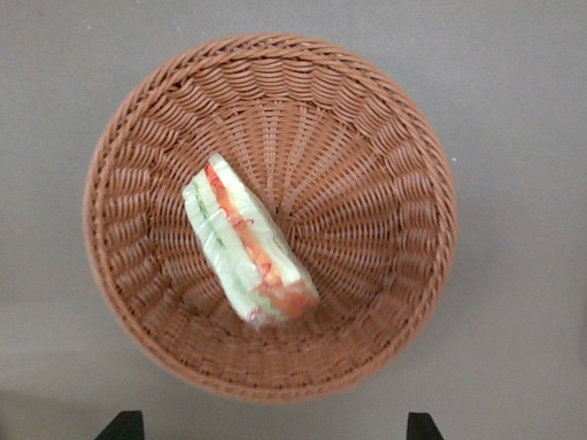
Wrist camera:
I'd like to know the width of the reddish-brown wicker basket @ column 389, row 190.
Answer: 11.3 inches or so.
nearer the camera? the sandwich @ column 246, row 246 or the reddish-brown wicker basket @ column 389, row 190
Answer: The sandwich, by the look of it.
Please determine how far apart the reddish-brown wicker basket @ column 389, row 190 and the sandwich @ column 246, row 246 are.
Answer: 5.9 inches or so.
